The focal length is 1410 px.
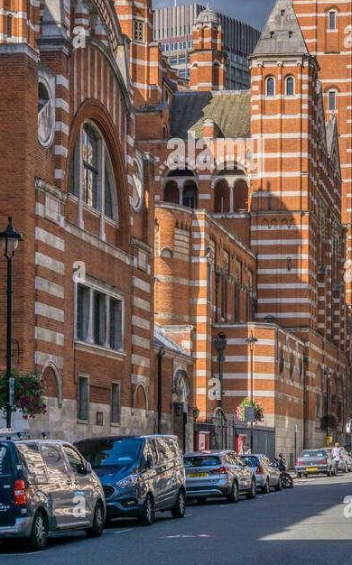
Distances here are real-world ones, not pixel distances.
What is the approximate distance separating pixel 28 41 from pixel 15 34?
4.07ft

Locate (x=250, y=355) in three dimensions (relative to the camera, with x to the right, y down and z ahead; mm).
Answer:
(3732, 3630, 70708)

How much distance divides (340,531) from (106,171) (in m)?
26.8

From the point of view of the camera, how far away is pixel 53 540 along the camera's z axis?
77.9 feet

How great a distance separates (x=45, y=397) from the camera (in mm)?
39538

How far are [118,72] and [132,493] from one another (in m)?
25.9

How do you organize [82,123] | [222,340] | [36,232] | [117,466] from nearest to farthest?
[117,466] → [36,232] → [82,123] → [222,340]

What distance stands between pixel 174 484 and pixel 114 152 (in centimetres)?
2222

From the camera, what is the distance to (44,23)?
43.5 m

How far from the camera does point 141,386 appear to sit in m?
51.8

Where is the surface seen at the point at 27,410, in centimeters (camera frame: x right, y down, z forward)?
(-332, 285, 3185)

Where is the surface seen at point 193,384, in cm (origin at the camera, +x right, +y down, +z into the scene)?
(85, 488, 6761)

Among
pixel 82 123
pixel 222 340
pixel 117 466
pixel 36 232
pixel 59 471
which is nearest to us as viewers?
pixel 59 471

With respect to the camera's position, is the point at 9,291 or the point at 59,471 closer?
the point at 59,471

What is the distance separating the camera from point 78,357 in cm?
4370

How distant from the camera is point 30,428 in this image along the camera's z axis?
3752cm

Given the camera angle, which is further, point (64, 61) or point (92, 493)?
point (64, 61)

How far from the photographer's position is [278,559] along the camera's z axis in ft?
60.6

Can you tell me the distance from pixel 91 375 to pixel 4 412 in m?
9.45

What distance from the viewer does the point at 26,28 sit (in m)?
61.9

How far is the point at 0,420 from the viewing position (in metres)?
36.6

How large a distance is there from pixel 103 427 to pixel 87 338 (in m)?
3.15

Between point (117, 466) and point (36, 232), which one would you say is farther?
point (36, 232)
